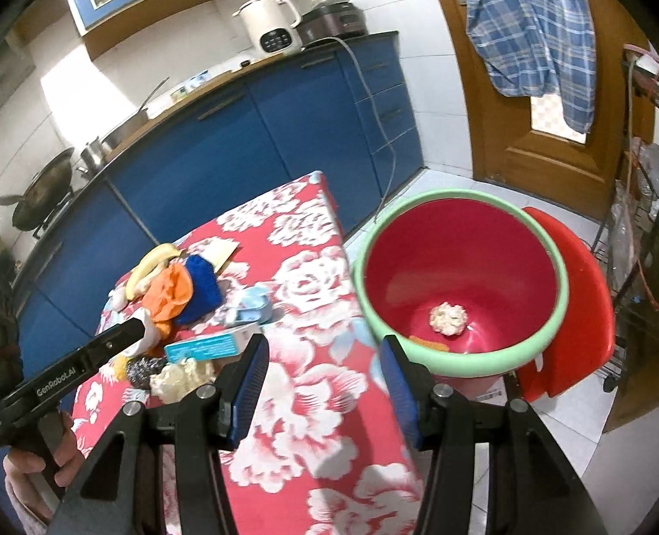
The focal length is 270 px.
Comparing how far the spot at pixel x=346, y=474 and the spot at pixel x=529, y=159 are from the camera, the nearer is the spot at pixel x=346, y=474.
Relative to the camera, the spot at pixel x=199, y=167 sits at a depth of 642 mm.
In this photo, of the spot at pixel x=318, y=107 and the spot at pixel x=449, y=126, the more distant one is the spot at pixel x=449, y=126.
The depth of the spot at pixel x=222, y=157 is 675 mm.
